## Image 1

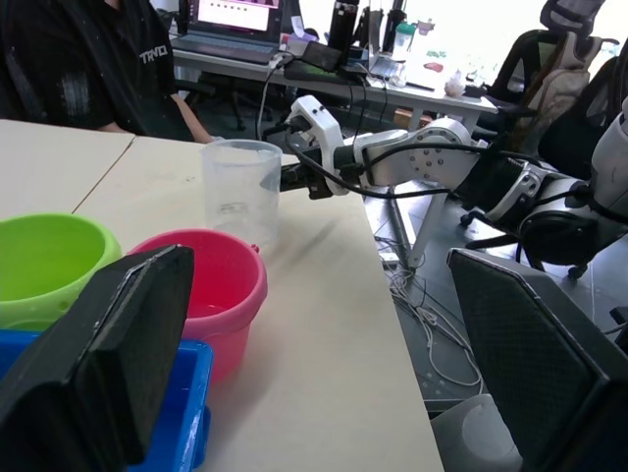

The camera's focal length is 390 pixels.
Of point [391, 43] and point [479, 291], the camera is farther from point [391, 43].
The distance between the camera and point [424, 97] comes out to 110.4 cm.
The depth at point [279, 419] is 27.3 cm.
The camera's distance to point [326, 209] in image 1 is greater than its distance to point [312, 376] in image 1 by 20.4 cm.
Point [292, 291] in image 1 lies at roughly 38.6 cm from the camera.
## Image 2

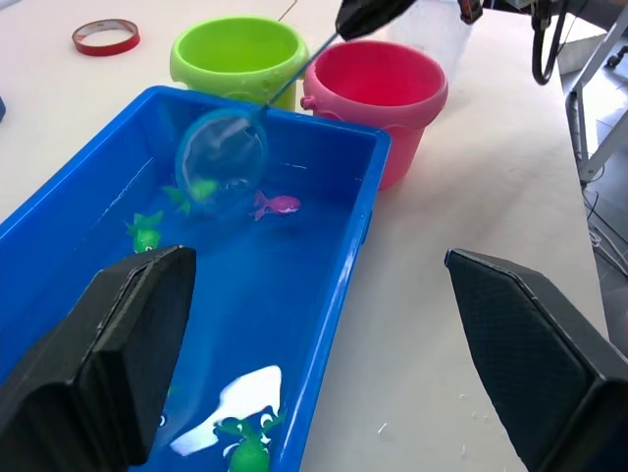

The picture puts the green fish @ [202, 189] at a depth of 24.6 cm.
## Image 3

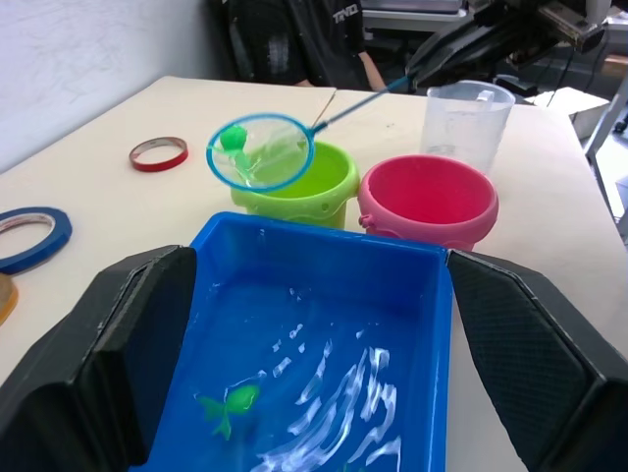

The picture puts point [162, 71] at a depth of 82.2 cm.
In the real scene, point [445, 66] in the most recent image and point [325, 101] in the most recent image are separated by 42.5 cm, point to point.
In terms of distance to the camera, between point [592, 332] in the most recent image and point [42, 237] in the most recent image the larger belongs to point [42, 237] in the most recent image.
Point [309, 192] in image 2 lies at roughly 28.0 cm from the camera.
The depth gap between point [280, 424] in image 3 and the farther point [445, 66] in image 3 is 3.7 cm.
